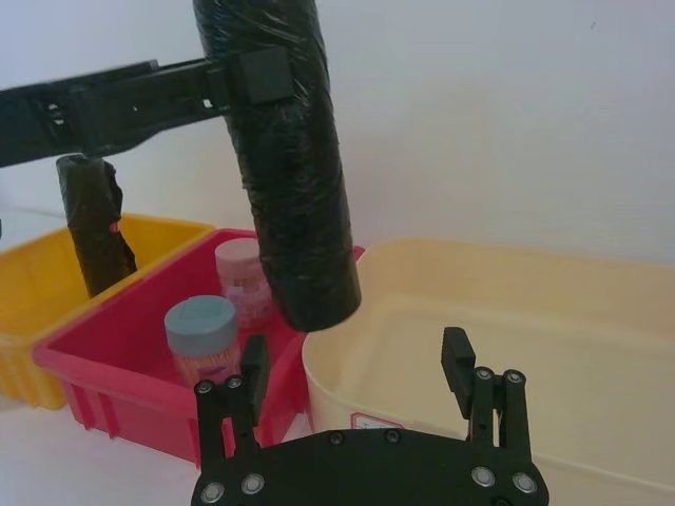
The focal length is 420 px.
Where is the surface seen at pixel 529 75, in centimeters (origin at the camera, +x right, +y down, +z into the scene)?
(18.4, -17.2, 39.6)

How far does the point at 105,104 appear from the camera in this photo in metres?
0.13

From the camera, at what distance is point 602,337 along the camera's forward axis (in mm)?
411

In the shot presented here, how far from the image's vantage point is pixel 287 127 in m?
0.17

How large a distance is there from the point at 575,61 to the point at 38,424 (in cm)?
54.9

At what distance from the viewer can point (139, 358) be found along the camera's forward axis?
0.38 meters

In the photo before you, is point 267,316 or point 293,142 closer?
point 293,142

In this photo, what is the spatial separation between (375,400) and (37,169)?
695 mm

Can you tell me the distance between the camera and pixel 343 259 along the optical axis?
0.20m

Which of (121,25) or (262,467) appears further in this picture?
(121,25)

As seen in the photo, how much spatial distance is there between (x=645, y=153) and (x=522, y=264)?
0.15 metres

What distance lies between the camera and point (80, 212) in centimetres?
40.8

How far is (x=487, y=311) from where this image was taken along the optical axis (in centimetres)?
44.8

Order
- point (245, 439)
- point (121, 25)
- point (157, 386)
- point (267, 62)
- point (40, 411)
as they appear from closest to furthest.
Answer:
point (245, 439) < point (267, 62) < point (157, 386) < point (40, 411) < point (121, 25)

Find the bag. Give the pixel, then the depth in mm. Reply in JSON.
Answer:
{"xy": [301, 211], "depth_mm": 183}

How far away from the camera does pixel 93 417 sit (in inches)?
11.89

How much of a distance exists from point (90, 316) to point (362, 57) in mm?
359

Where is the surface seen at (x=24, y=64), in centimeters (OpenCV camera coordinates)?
(-46.1, -27.7, 60.2)
